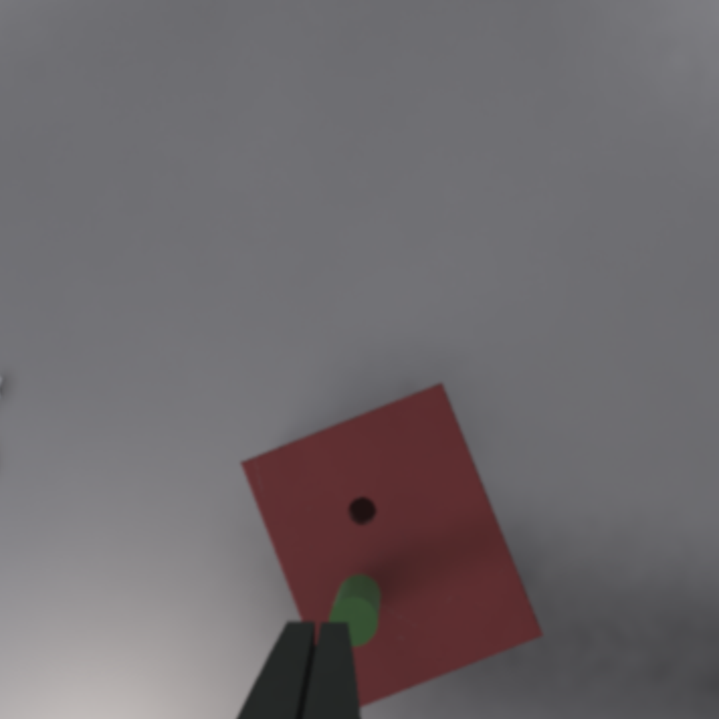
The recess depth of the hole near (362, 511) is 1.0 cm.
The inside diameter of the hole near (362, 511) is 0.6 cm.
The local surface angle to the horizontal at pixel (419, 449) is 0 degrees.
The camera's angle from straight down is 5 degrees.
